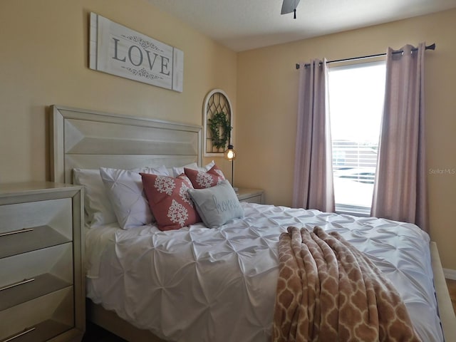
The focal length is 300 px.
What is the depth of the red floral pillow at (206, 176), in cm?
244.3
